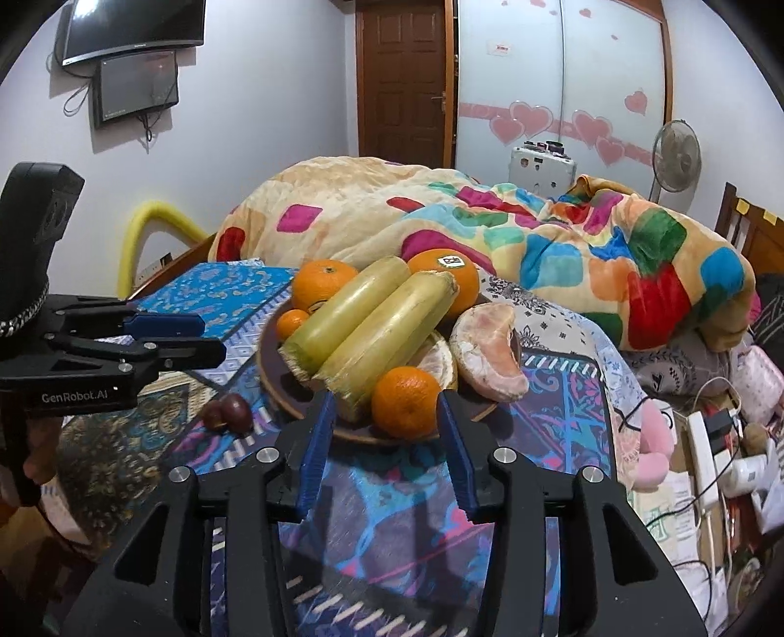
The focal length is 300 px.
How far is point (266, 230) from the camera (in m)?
0.629
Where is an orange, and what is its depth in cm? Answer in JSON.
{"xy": [404, 397], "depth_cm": 13.9}
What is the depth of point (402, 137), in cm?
229.9
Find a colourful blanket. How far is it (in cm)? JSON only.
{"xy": [635, 266], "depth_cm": 42.2}
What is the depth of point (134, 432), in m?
0.158
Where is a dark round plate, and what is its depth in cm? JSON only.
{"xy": [284, 390], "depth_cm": 17.9}
